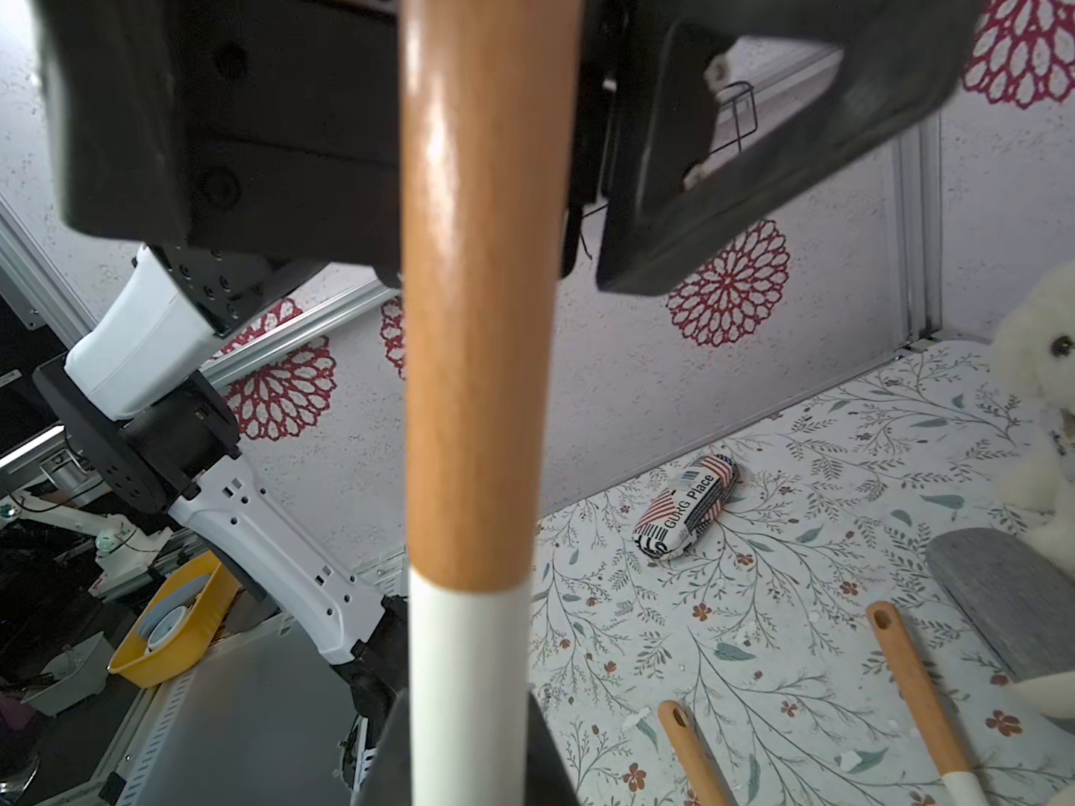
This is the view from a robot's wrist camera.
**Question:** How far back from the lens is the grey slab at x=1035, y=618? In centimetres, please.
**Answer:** 35.1 centimetres from the camera.

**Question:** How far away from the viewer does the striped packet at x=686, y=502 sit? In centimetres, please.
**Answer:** Approximately 57.3 centimetres.

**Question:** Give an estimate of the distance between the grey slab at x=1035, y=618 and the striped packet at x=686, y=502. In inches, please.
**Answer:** 10.7 inches

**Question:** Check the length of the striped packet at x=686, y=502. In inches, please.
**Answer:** About 6.2 inches, I think.

